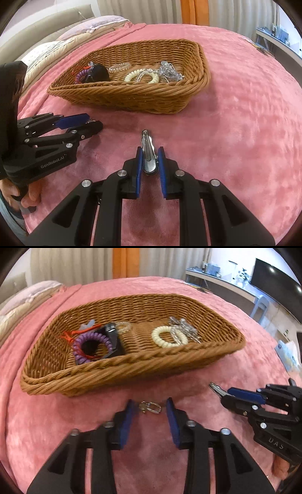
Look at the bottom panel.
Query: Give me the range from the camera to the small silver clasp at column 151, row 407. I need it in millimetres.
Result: 121 mm.
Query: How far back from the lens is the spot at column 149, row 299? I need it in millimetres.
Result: 203 mm.
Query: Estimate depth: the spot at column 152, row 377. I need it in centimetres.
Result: 14.5 cm.
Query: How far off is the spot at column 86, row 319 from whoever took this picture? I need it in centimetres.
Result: 18.3 cm.
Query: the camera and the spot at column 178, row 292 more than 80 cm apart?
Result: No.
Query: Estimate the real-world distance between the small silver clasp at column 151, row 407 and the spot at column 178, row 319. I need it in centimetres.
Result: 20.3 cm.
